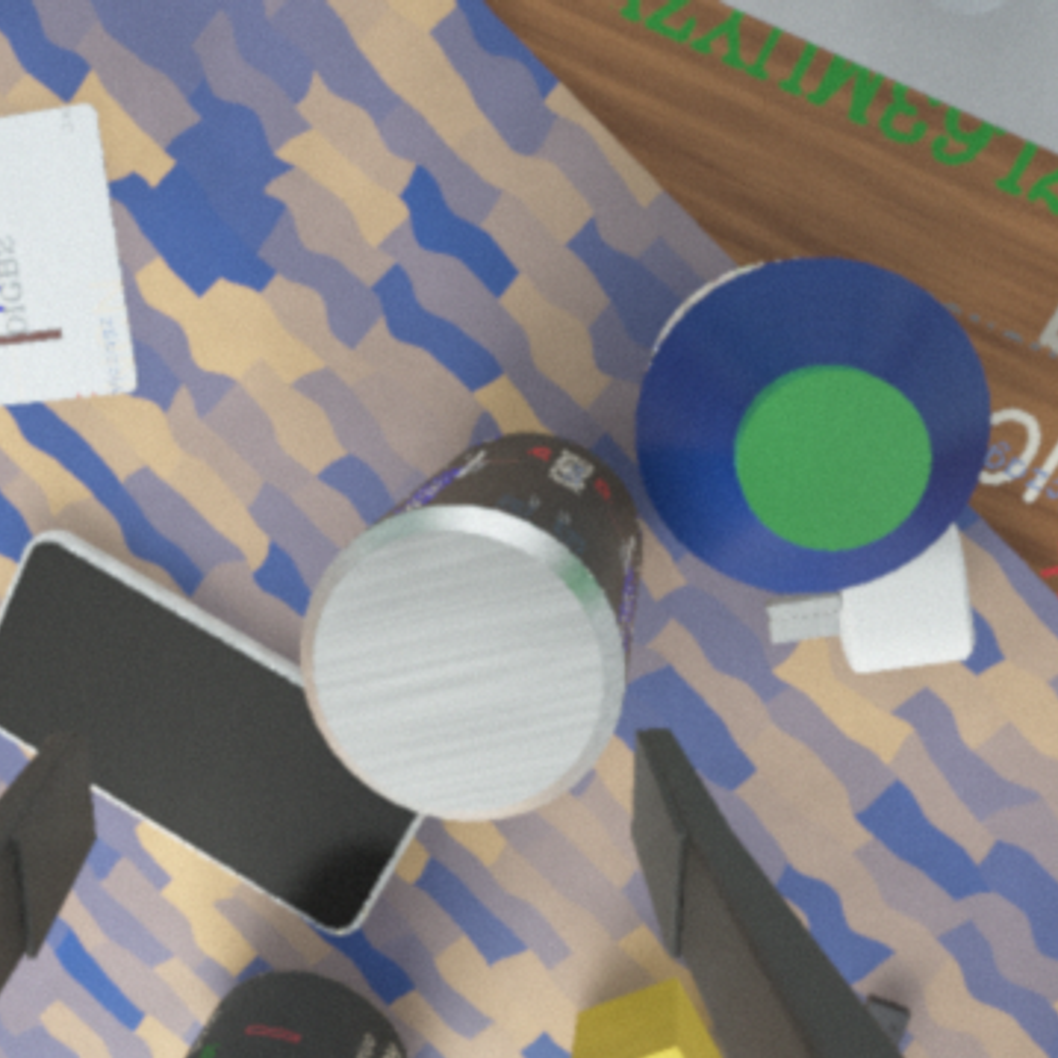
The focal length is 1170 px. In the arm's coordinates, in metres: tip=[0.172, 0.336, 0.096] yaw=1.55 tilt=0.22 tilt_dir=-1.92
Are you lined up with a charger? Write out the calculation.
Charger: at (888, 614)
Going straight down, the gripper lands at: (443, 653)
Error right in the picture ≈ 0.097 m
Error up in the picture ≈ -0.012 m (measured in the arm's xy plane; from this camera angle, the point appears above the landing spot)
Picture right, in the arm's axes = (cos(yaw), sin(yaw)) = (cos(1.55), sin(1.55)) = (0.021, 1.000)
Picture up, in the arm's axes = (-sin(yaw), cos(yaw)) = (-1.000, 0.021)
Move = error right × picture right + error up × picture up = 0.097 × (0.021, 1.000) + (-0.012) × (-1.000, 0.021) = (0.014, 0.097) m
Target = tip + move = (0.172, 0.336) + (0.014, 0.097) = (0.186, 0.433) m
Distance to move = √(0.014² + 0.097²) = 0.098 m
Lined up (within 0.02 m)? 0.098 ≥ 0.02, so no
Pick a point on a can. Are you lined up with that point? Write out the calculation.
Can: at (481, 632)
Going straight down, the gripper lands at: (443, 653)
Error right in the picture ≈ 0.008 m
Error up in the picture ≈ 0.004 m
Picture right, in the arm's axes = (cos(yaw), sin(yaw)) = (cos(1.55), sin(1.55)) = (0.021, 1.000)
Picture up, in the arm's axes = (-sin(yaw), cos(yaw)) = (-1.000, 0.021)
Move = error right × picture right + error up × picture up = 0.008 × (0.021, 1.000) + 0.004 × (-1.000, 0.021) = (-0.004, 0.008) m
Target = tip + move = (0.172, 0.336) + (-0.004, 0.008) = (0.168, 0.344) m
Distance to move = √((-0.004)² + 0.008²) = 0.009 m
Lined up (within 0.02 m)? 0.009 < 0.02, so yes
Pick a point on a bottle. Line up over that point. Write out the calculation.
Bottle: at (811, 425)
Going straight down, the gripper lands at: (443, 653)
Error right in the picture ≈ 0.065 m
Error up in the picture ≈ 0.047 m
Picture right, in the arm's axes = (cos(yaw), sin(yaw)) = (cos(1.55), sin(1.55)) = (0.021, 1.000)
Picture up, in the arm's axes = (-sin(yaw), cos(yaw)) = (-1.000, 0.021)
Move = error right × picture right + error up × picture up = 0.065 × (0.021, 1.000) + 0.047 × (-1.000, 0.021) = (-0.046, 0.066) m
Target = tip + move = (0.172, 0.336) + (-0.046, 0.066) = (0.126, 0.402) m
Distance to move = √((-0.046)² + 0.066²) = 0.080 m
Lined up before the move (within 0.02 m)? 0.080 ≥ 0.02, so no
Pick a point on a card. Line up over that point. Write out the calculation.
Card: at (39, 254)
Going straight down, the gripper lands at: (443, 653)
Error right in the picture ≈ -0.151 m
Error up in the picture ≈ 0.081 m
Picture right, in the arm's axes = (cos(yaw), sin(yaw)) = (cos(1.55), sin(1.55)) = (0.021, 1.000)
Picture up, in the arm's axes = (-sin(yaw), cos(yaw)) = (-1.000, 0.021)
Move = error right × picture right + error up × picture up = -0.151 × (0.021, 1.000) + 0.081 × (-1.000, 0.021) = (-0.084, -0.149) m
Target = tip + move = (0.172, 0.336) + (-0.084, -0.149) = (0.088, 0.187) m
Distance to move = √((-0.084)² + (-0.149)²) = 0.171 m
Lined up before the move (within 0.02 m)? 0.171 ≥ 0.02, so no
